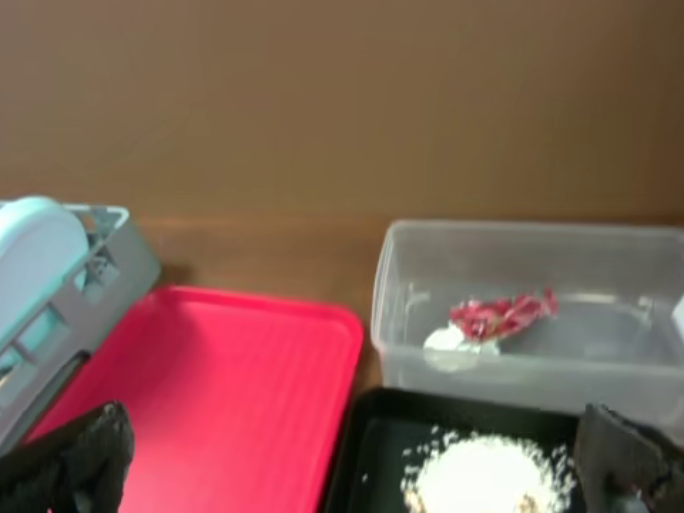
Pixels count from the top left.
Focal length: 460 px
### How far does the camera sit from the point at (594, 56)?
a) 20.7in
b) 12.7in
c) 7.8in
a

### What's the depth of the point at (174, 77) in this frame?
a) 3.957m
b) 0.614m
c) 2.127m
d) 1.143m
b

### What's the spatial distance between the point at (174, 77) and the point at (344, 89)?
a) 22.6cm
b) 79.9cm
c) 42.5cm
a

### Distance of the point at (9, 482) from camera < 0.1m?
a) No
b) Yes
b

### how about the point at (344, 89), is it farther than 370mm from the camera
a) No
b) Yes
b

